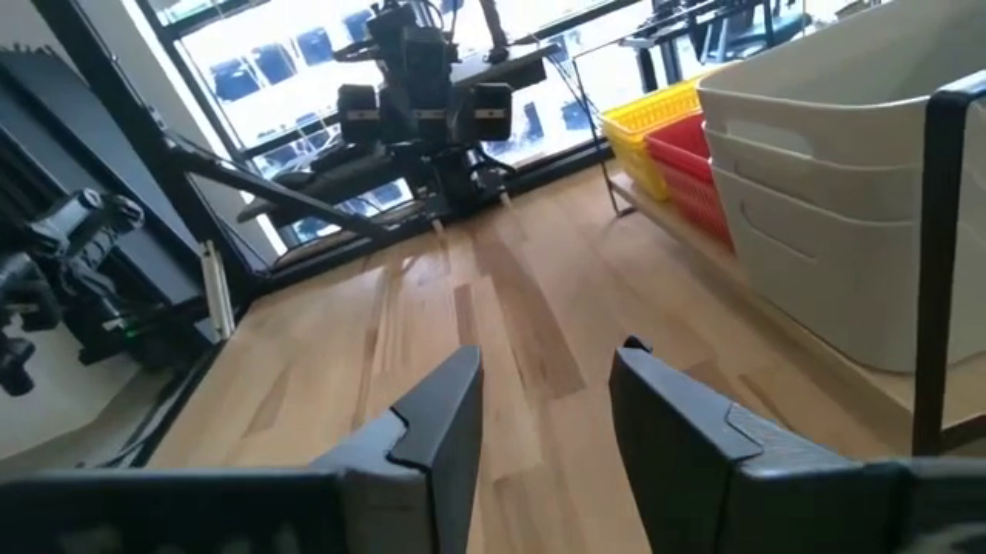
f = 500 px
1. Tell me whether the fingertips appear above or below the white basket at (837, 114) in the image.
Below.
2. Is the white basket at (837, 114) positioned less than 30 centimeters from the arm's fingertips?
Yep.
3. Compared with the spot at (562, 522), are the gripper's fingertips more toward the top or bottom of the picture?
Top.
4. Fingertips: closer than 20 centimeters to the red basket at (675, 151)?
Nope.
